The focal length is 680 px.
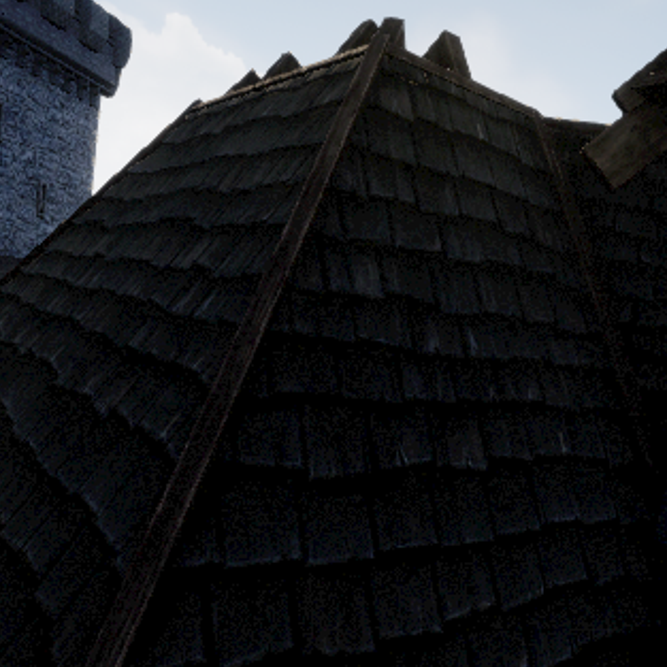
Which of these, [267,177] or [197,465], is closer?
[197,465]

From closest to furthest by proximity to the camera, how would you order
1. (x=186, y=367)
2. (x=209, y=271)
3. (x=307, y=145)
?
(x=186, y=367) < (x=209, y=271) < (x=307, y=145)

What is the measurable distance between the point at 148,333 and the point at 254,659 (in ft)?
6.14

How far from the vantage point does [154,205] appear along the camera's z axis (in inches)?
209

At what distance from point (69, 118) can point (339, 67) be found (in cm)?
3225

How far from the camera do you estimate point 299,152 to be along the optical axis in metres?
3.95

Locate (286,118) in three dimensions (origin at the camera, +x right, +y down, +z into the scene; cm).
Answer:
(-27, -136, 458)

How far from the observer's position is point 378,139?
3803 millimetres

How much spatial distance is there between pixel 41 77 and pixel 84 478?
32453mm

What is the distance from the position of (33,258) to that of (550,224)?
505 centimetres

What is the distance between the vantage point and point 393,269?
11.2 feet

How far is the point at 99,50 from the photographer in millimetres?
33600

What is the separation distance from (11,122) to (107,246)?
2803 cm

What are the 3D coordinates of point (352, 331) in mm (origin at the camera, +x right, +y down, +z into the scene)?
(103, 0, 3070)

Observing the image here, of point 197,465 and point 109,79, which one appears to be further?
point 109,79

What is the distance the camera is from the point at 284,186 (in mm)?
3743

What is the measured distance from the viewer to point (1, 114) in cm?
2917

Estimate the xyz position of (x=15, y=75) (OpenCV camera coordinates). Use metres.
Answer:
(-12.34, -10.08, 29.94)

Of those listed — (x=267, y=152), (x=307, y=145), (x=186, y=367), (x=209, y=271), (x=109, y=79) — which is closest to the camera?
(x=186, y=367)

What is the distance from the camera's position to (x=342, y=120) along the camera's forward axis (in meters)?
3.68

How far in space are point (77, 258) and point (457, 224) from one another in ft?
11.1

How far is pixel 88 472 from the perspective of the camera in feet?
9.67
